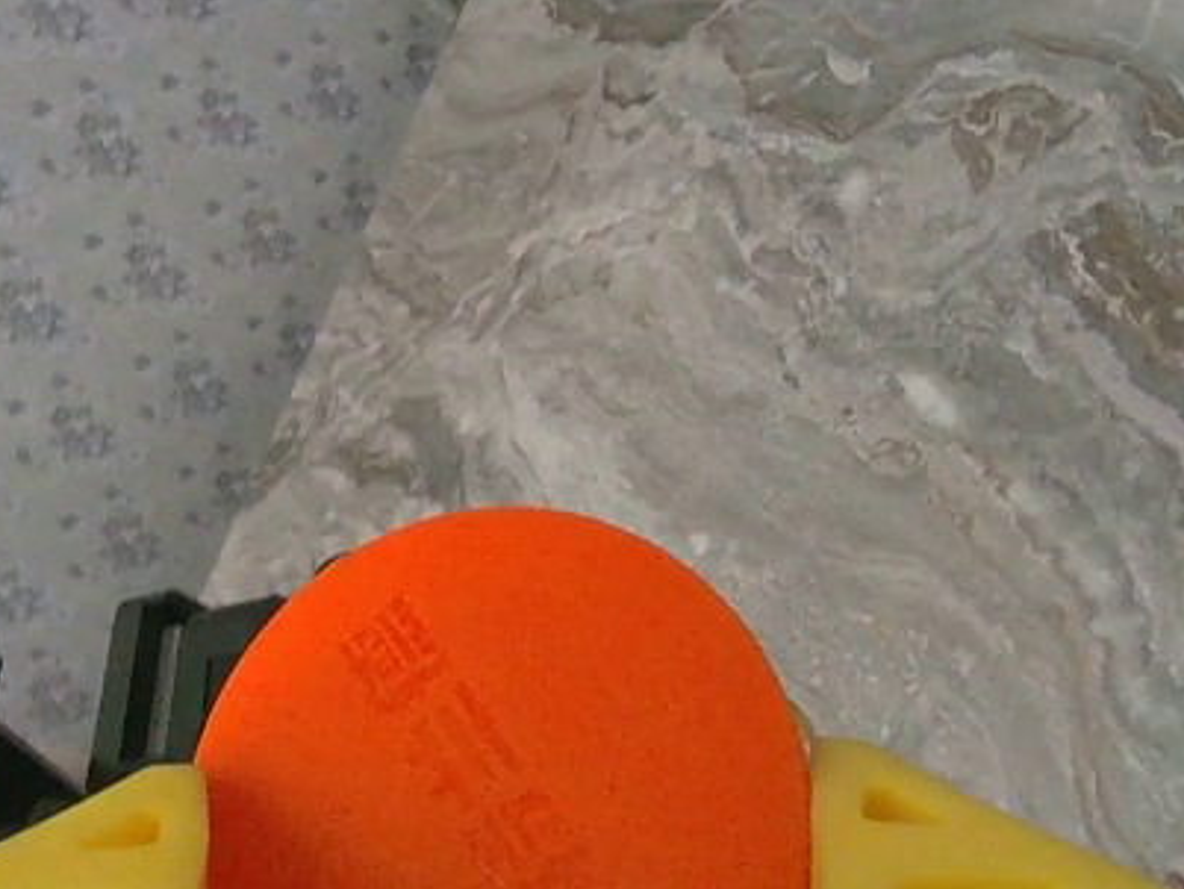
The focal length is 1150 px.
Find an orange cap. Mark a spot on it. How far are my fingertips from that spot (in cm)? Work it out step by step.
Where the fingertips would meet: at (497, 831), depth: about 9.3 cm
Orange cap: at (502, 760), depth: about 7.9 cm
Forward = object depth - fingertip depth = 7.9 - 9.3 = -1.4 cm
Right of the fingertips: about 0.0 cm
Down from the fingertips: about -1.0 cm
Total distance = sqrt(forward^2 + right^2 + down^2) = sqrt((-1.4)^2 + 0.0^2 + (-1.0)^2) = 1.7 cm
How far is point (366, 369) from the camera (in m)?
0.723
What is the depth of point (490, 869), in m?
0.076
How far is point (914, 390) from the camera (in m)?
0.457
